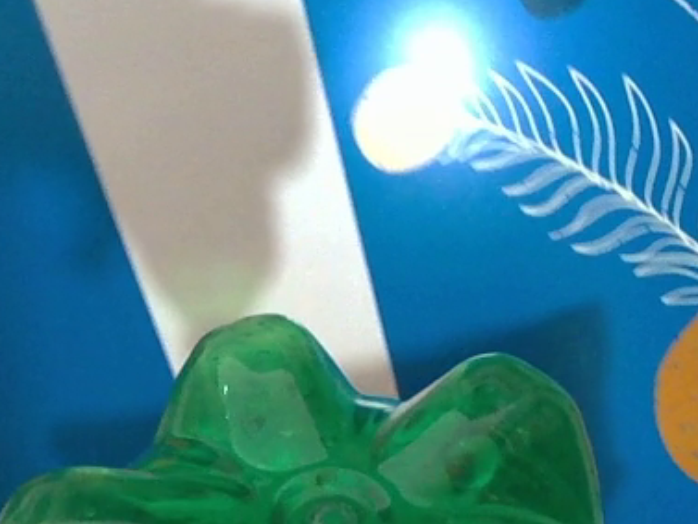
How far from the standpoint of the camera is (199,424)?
72 mm

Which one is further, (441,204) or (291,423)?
(441,204)

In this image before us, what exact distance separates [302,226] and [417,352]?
0.322 feet

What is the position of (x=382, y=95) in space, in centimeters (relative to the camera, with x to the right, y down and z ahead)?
(1.6, -8.1, 36.7)

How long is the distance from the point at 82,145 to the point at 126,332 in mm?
106

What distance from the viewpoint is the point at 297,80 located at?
1.192 ft

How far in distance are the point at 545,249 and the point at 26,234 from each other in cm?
27.8

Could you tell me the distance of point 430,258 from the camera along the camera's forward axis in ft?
1.297

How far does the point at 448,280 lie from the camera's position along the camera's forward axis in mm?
400

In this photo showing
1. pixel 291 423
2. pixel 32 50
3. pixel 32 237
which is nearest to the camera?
pixel 291 423

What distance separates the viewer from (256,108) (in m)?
0.367

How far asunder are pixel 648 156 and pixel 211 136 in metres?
0.222

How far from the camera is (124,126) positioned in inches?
14.47

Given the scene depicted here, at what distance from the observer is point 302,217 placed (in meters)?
0.386

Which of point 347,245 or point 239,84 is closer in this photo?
point 239,84

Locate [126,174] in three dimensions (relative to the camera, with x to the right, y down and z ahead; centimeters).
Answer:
(-11.5, -4.5, 37.6)

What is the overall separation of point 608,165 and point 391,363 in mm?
156

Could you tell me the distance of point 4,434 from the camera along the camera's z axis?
1.395ft

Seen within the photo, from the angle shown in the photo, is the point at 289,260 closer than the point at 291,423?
No

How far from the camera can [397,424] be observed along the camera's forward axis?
74mm

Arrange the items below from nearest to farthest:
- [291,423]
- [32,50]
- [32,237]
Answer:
[291,423]
[32,50]
[32,237]

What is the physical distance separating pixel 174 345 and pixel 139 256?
0.182 feet

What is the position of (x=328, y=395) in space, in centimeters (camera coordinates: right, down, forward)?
(-0.2, 1.4, 7.5)
